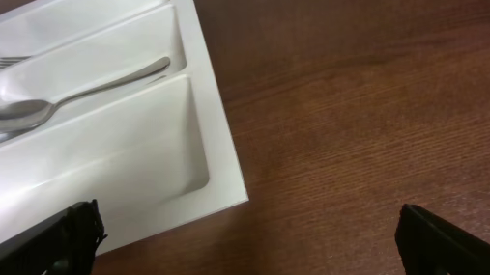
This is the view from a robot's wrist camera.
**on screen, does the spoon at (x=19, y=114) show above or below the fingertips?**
Above.

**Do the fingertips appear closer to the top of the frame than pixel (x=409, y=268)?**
Yes.

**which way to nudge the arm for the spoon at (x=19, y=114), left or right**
Left.

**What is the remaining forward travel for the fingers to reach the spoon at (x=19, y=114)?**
204 mm.

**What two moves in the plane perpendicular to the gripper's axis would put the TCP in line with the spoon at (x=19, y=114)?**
225 mm left and 67 mm down.

